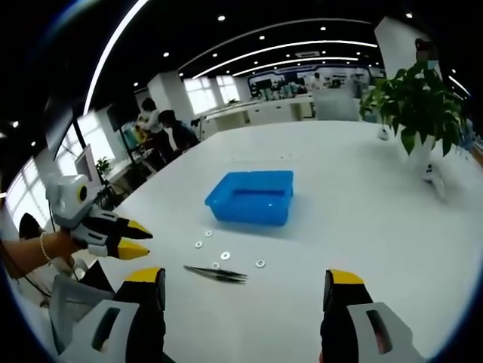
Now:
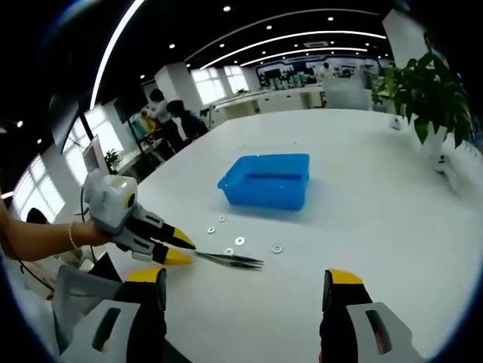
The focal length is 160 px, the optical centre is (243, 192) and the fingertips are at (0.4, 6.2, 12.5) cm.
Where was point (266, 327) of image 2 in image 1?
[251, 335]
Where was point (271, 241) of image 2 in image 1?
[255, 256]
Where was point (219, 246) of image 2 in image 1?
[206, 261]
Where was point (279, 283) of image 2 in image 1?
[263, 296]
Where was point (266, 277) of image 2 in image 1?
[251, 290]
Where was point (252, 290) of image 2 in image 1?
[237, 302]
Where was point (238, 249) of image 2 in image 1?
[224, 264]
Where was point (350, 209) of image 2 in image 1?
[333, 222]
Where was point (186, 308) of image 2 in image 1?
[177, 318]
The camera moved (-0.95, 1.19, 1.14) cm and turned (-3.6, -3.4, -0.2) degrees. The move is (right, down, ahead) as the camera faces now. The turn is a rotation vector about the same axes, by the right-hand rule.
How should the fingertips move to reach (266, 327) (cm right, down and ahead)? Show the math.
Same point in image 1: (251, 335)
Lens distortion: too large to triangulate
Depth ≈ 13.8 cm
Right of the camera ≈ 2.6 cm
Down from the camera ≈ 15.8 cm
Offset = (right, down, depth) - fingertips = (2.6, 15.8, 13.8) - (0.4, 6.2, 12.5) = (2.2, 9.6, 1.3) cm
Between the fingers? no
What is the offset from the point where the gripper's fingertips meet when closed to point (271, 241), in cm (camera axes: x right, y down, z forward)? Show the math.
Same point in image 1: (255, 256)
Lens distortion: small
Without the rotation = (255, 256) rotated by (3.6, 3.4, 0.2) degrees = (264, 245)
Shift in x = 264 - 271 = -7 px, too small to triangulate
Depth ≈ 23.9 cm
Right of the camera ≈ 4.3 cm
Down from the camera ≈ 7.6 cm
Offset = (right, down, depth) - fingertips = (4.3, 7.6, 23.9) - (0.4, 6.2, 12.5) = (3.9, 1.4, 11.4) cm
Between the fingers? no
